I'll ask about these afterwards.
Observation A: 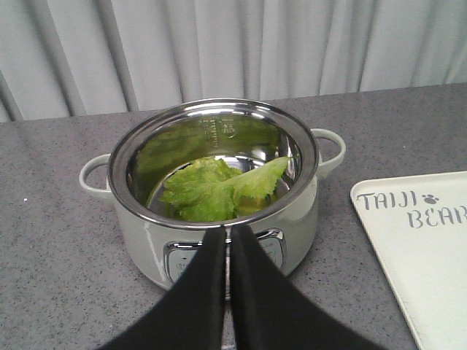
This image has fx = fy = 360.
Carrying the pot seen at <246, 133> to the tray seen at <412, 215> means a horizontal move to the right in the frame.
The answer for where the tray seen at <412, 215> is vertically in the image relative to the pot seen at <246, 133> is down.
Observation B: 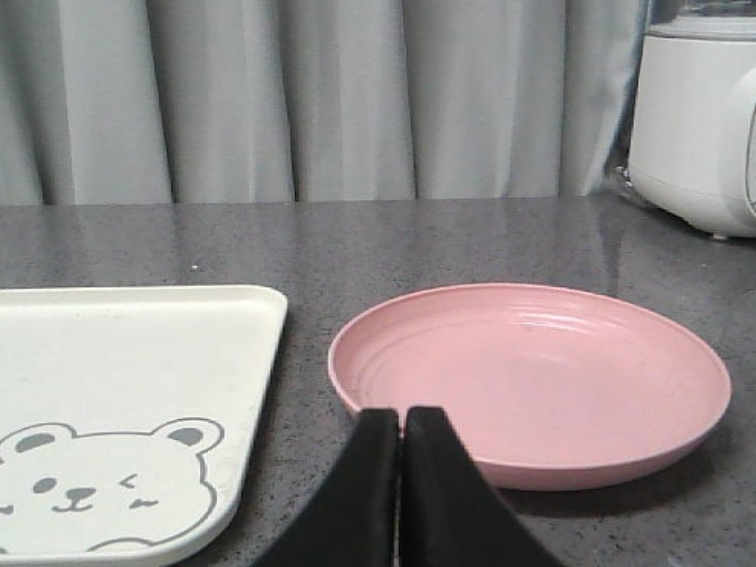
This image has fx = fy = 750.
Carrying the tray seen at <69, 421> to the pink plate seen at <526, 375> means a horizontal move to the right in the frame.
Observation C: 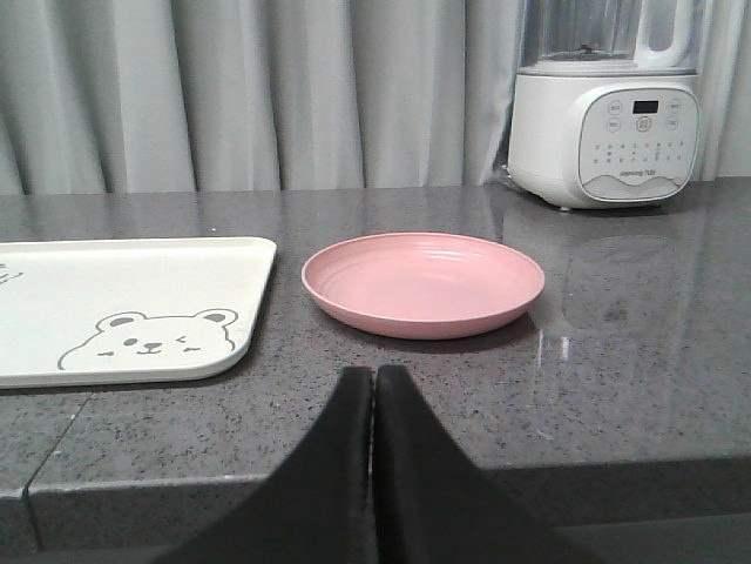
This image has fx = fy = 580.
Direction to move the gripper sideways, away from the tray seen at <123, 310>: right.
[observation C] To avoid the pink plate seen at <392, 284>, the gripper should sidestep left.
